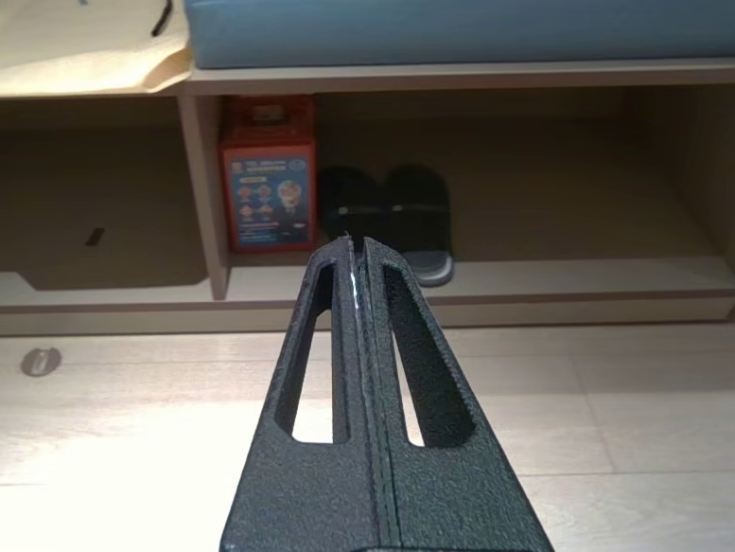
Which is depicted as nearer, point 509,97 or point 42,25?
point 42,25

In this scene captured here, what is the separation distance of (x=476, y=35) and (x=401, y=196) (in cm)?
37.2

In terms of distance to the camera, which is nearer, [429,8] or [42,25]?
[429,8]

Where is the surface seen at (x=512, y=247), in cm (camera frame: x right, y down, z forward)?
(22.8, -4.5, 101.3)

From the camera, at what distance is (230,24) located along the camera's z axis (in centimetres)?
65.8

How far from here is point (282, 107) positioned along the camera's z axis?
0.915m

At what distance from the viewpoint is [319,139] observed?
120.0 cm

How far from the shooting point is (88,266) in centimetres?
93.2

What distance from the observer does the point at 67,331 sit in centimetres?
91.0

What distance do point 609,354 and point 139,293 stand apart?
0.714 m

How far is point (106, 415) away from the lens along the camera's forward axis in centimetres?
82.5

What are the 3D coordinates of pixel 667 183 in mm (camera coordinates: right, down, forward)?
(526, -164, 1147)

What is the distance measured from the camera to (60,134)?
3.852 feet

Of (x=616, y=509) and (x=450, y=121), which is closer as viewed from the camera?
(x=616, y=509)

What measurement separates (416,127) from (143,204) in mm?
553

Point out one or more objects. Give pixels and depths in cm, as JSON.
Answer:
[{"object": "shoe shelf", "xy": [546, 276], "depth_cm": 97.1}]

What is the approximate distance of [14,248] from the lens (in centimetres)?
95.0

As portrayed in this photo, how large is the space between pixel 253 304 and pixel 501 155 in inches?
22.43
